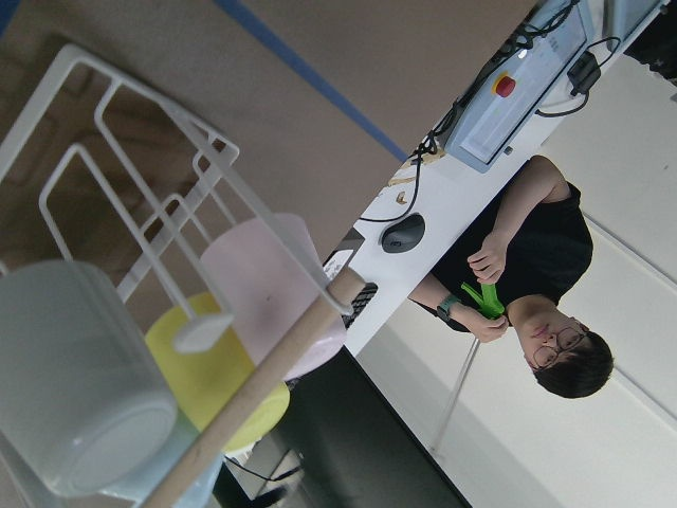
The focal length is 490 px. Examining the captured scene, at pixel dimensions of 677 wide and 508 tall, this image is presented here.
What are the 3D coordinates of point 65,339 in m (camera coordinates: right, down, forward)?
(-0.111, 0.035, 0.197)

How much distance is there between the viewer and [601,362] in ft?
3.892

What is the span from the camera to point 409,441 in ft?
1.979

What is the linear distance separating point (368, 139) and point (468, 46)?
13.3 cm

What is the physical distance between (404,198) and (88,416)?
0.717 meters

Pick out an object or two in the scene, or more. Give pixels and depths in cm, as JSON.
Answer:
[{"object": "racked pink cup", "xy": [264, 274], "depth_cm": 27.8}]

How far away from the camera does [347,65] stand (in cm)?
38.4

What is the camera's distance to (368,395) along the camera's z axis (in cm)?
64.5

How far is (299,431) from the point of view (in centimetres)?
72.4

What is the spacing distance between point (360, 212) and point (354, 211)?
0.033 feet

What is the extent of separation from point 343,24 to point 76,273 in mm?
250

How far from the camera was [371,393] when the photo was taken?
2.110ft

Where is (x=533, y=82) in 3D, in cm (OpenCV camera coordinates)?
(32.2, -28.3, 81.1)

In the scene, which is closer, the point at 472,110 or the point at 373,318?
the point at 472,110

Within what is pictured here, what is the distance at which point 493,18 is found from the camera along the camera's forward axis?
0.471 metres

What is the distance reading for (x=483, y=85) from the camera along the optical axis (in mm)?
714

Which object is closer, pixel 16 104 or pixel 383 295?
pixel 16 104

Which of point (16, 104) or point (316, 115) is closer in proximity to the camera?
point (16, 104)
